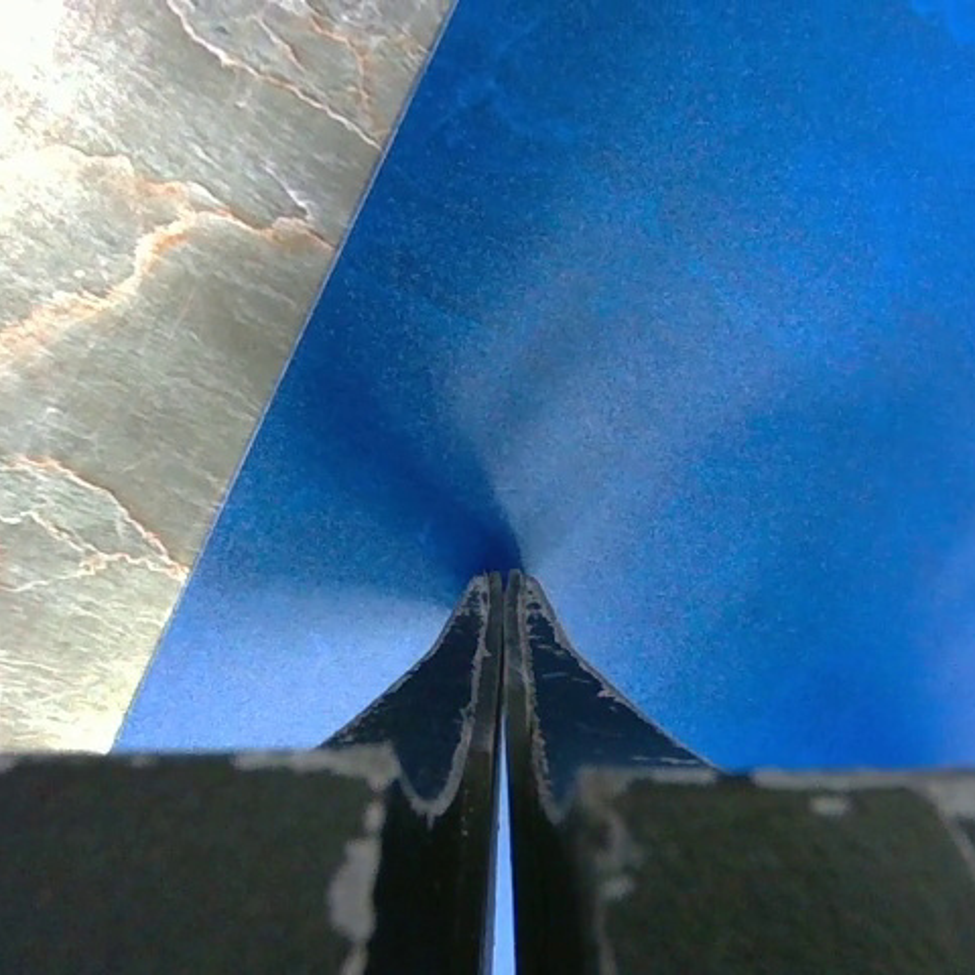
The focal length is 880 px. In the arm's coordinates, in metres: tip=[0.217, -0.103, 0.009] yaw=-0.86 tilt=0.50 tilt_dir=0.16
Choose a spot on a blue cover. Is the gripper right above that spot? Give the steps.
Blue cover: pixel (833, 334)
Spot straight below the gripper: (500, 591)
Gap right in the picture ≈ 0.056 m
Gap up in the picture ≈ 0.042 m
Picture right, in the arm's axes = (cos(yaw), sin(yaw)) = (cos(-0.86), sin(-0.86)) = (0.652, -0.758)
Picture up, in the arm's axes = (-sin(yaw), cos(yaw)) = (0.758, 0.652)
Move = gap right × picture right + gap up × picture up = 0.056 × (0.652, -0.758) + 0.042 × (0.758, 0.652) = (0.068, -0.015) m
Target = tip + move = (0.217, -0.103) + (0.068, -0.015) = (0.285, -0.118) m
Distance to move = √(0.068² + (-0.015)²) = 0.070 m
Lined up (within 0.02 m)? 0.070 ≥ 0.02, so no
